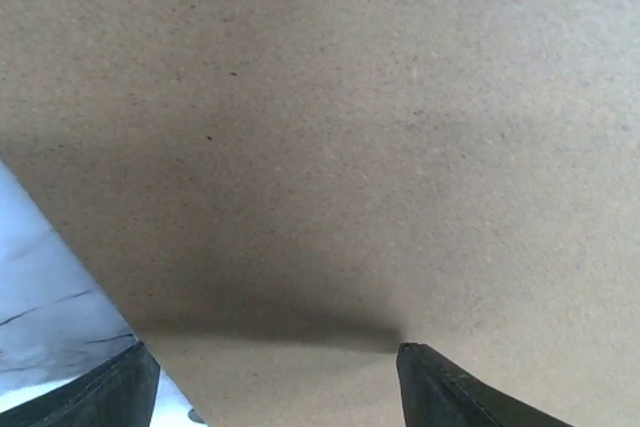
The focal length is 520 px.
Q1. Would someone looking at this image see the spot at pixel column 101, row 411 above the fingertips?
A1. No.

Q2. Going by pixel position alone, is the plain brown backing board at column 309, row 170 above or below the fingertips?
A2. In the photo, the plain brown backing board at column 309, row 170 is above the fingertips.

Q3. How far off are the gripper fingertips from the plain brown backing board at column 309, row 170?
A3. Looks like 57 mm.

